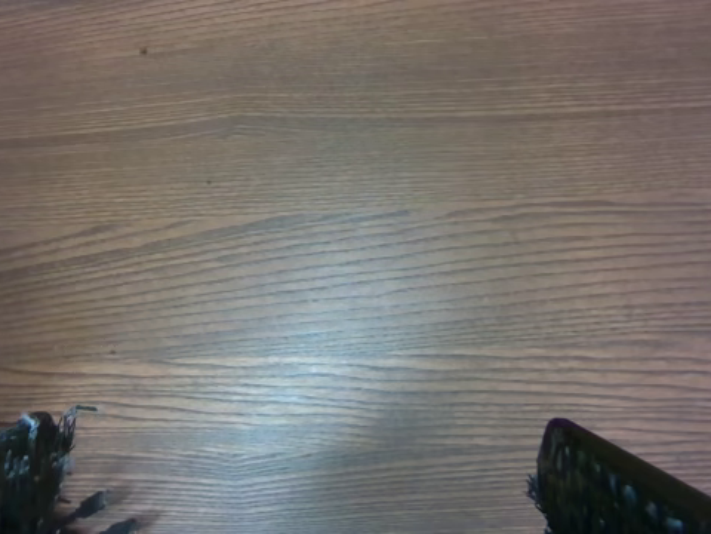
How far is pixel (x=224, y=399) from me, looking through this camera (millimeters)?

370 millimeters

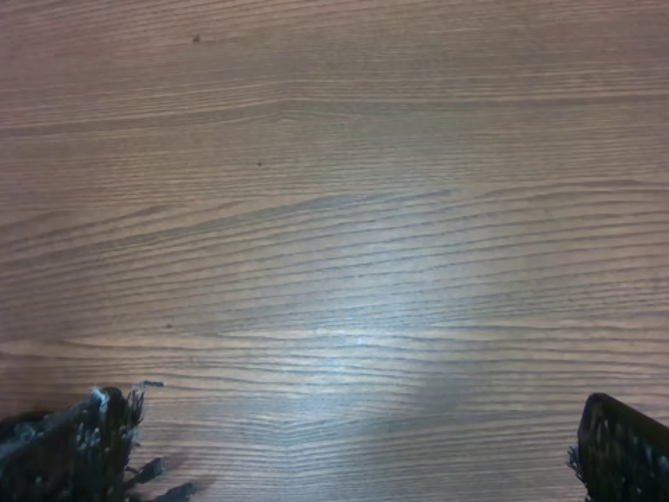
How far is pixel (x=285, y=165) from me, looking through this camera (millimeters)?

426 millimeters

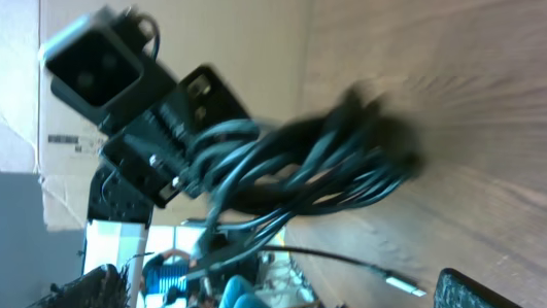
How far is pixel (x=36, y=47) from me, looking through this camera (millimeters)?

807 millimeters

